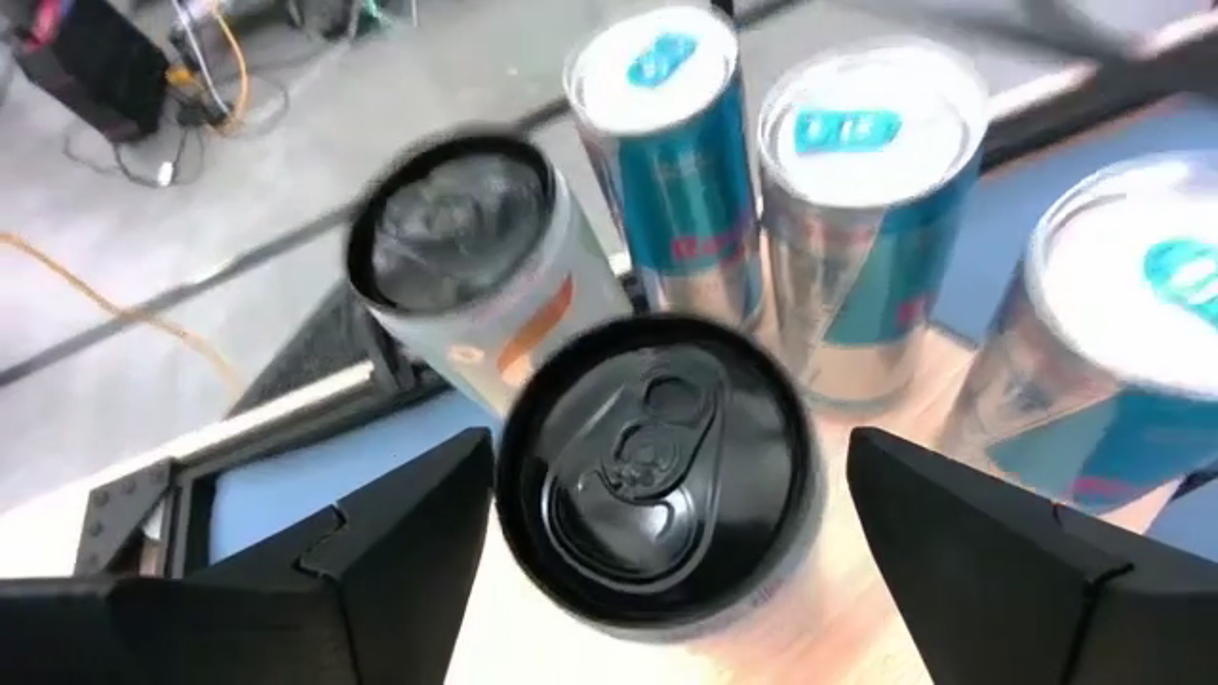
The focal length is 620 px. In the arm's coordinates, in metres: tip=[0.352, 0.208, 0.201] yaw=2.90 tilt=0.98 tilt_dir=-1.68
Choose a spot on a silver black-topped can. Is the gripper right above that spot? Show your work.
Silver black-topped can: at (655, 457)
Spot straight below the gripper: (671, 456)
Error right in the picture ≈ -0.003 m
Error up in the picture ≈ 0.000 m
Picture right, in the arm's axes = (cos(yaw), sin(yaw)) = (cos(2.90), sin(2.90)) = (-0.971, 0.239)
Picture up, in the arm's axes = (-sin(yaw), cos(yaw)) = (-0.239, -0.971)
Move = error right * picture right + error up * picture up = -0.003 * (-0.971, 0.239) + 0.000 * (-0.239, -0.971) = (0.003, -0.001) m
New position = tip + move = (0.352, 0.208) + (0.003, -0.001) = (0.355, 0.207) m
Length of the move = sqrt(0.003^2 + (-0.001)^2) = 0.003 m
Lined up (within 0.02 m)? 0.003 < 0.02, so yes
